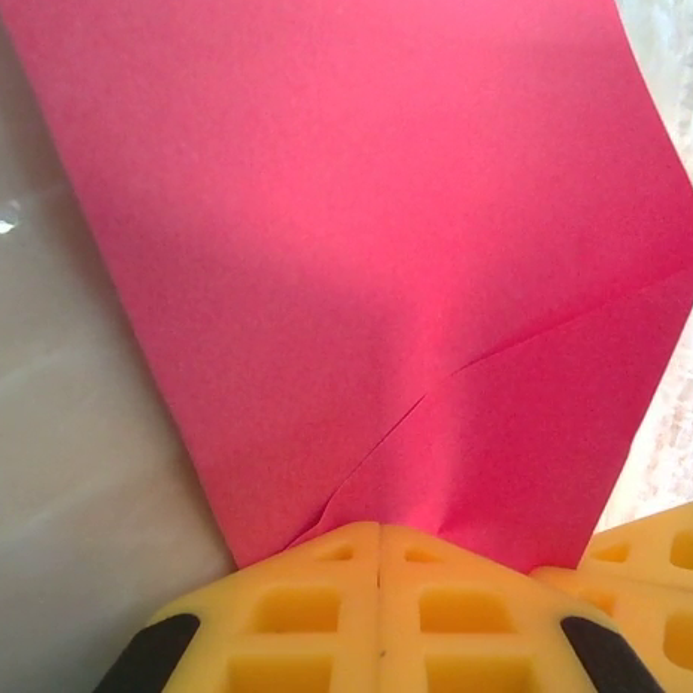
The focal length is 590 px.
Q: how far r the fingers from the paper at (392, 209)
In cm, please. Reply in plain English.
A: The distance from the fingertips to the paper at (392, 209) is 5.4 cm.
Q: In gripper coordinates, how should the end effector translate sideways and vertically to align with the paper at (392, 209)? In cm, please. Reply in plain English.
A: To center the paper at (392, 209) on the tool axis, the gripper moves 0.2 cm to the right and 5.3 cm up.
